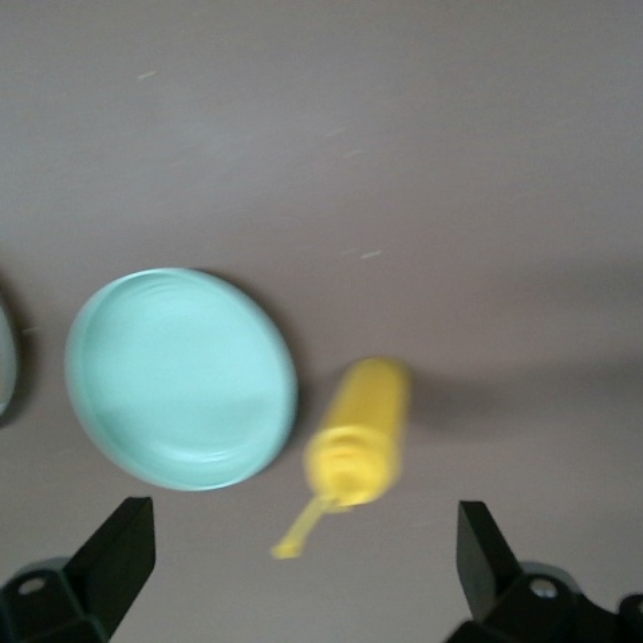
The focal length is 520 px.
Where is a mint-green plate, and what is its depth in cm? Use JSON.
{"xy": [182, 378], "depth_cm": 45.6}
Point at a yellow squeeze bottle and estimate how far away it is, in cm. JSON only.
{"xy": [351, 458], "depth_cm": 28.4}
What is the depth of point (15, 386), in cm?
49.8
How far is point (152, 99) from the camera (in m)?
0.405
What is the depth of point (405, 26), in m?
0.359
